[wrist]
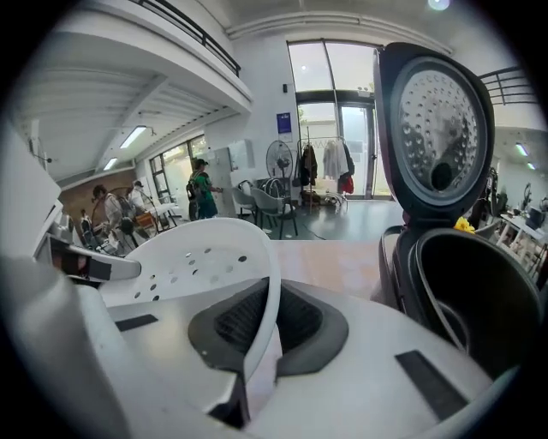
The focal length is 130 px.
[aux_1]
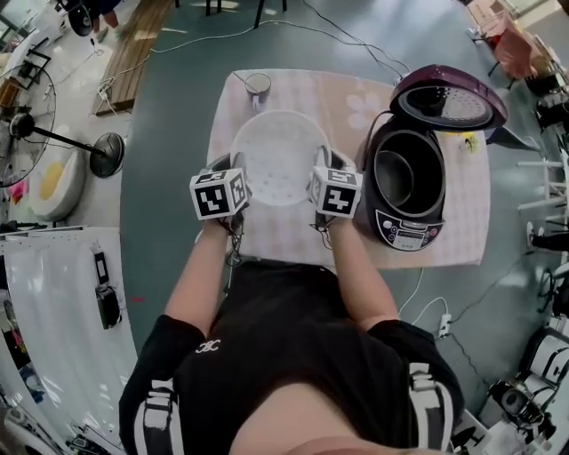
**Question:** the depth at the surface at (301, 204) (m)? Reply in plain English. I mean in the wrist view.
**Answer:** The depth is 2.96 metres.

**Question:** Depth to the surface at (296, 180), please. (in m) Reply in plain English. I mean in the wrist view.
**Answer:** It's about 2.77 metres away.

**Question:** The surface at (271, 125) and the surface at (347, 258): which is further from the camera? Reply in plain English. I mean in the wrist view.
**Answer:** The more distant is the surface at (271, 125).

